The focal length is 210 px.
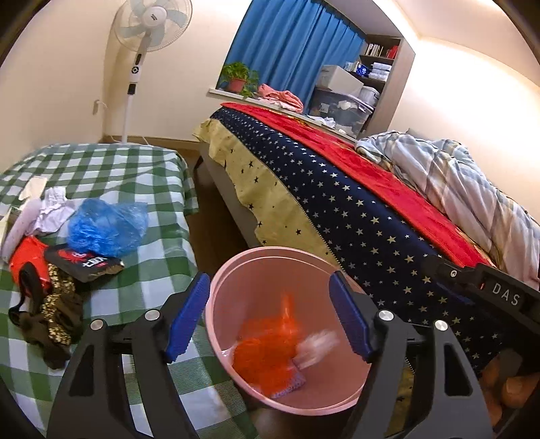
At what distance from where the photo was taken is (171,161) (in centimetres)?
40.7

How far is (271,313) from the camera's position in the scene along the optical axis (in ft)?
1.205

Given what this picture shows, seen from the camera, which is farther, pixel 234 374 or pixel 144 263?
pixel 144 263

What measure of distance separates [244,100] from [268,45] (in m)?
1.012

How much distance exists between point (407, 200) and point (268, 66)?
2201 millimetres

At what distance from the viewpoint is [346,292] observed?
9.1 cm

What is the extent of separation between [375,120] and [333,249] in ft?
8.096

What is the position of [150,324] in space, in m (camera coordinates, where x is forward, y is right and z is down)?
(0.063, -0.046, 0.040)

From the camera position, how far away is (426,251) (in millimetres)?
227

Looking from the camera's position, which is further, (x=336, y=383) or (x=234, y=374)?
(x=336, y=383)

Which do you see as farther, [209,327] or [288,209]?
[288,209]

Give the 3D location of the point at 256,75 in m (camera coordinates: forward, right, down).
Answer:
(1.568, -0.125, -1.327)

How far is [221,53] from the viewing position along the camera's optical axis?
42.82 inches

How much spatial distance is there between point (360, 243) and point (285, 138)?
12.75 inches

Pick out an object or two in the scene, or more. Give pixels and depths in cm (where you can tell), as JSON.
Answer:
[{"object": "blue bag", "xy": [108, 226], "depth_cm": 18.6}, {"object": "black packet", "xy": [84, 263]}, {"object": "white crumpled wad", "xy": [317, 344], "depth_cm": 32.3}, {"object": "bed", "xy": [354, 209], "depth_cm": 31.9}, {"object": "dark patterned cloth", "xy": [50, 320]}, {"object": "orange plastic bag", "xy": [270, 347]}]

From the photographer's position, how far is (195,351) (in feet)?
0.449

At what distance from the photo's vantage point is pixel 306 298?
34.6 cm

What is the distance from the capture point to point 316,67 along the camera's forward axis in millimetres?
1976
